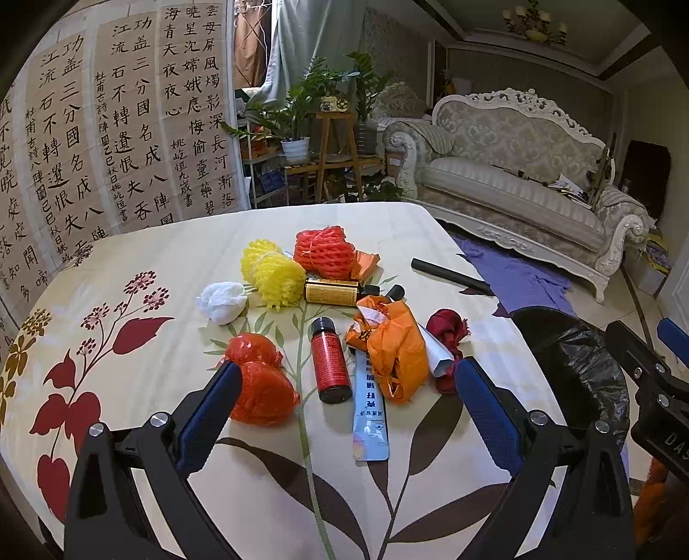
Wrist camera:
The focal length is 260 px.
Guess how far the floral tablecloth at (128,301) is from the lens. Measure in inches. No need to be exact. 10 in.
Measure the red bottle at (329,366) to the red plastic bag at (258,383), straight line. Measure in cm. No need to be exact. 5 cm.
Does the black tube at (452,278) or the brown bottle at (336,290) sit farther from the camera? The black tube.
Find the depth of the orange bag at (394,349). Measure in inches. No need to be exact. 7 in.
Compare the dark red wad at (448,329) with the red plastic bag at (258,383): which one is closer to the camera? The red plastic bag.
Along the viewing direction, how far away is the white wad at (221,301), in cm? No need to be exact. 22 cm.
